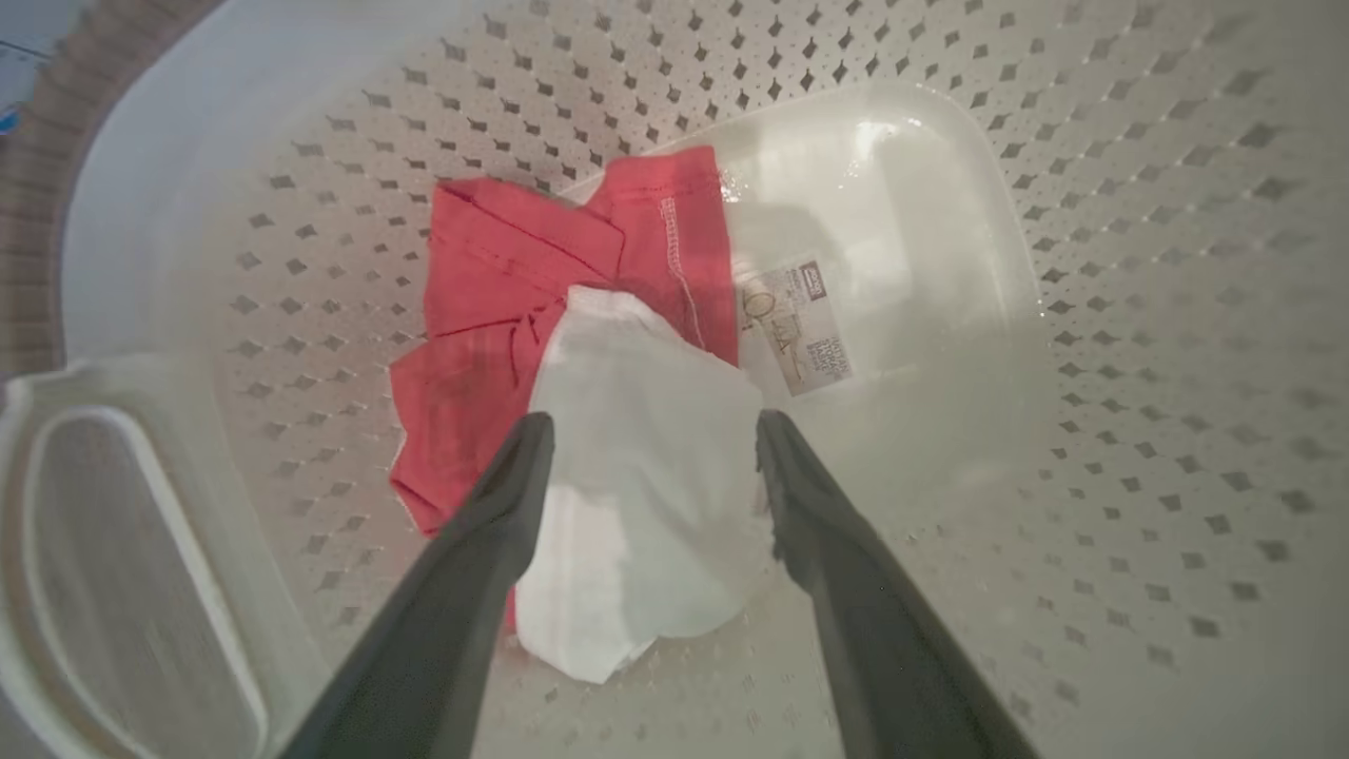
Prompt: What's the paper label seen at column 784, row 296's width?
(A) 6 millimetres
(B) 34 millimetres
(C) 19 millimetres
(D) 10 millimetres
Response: (B)

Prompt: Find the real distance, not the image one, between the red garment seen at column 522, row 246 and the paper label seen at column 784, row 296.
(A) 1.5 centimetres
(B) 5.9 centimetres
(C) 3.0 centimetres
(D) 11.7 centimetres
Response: (D)

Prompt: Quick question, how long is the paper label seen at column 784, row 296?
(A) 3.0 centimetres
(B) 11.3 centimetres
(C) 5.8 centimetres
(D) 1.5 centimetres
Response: (C)

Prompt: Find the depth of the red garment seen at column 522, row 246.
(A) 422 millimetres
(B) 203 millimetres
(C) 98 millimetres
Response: (B)

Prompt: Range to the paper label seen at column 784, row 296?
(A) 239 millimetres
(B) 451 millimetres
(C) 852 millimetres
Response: (A)

